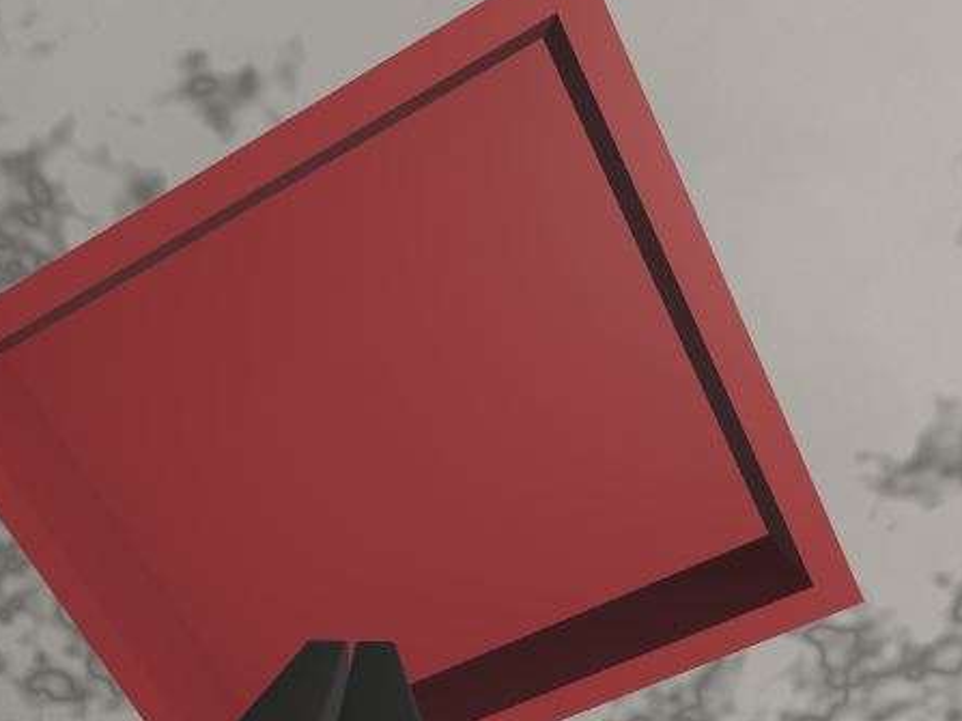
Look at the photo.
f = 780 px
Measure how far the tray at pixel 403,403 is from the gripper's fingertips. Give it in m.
0.08 metres

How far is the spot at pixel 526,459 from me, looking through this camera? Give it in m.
0.17 metres

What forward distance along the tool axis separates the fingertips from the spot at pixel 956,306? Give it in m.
0.08 metres

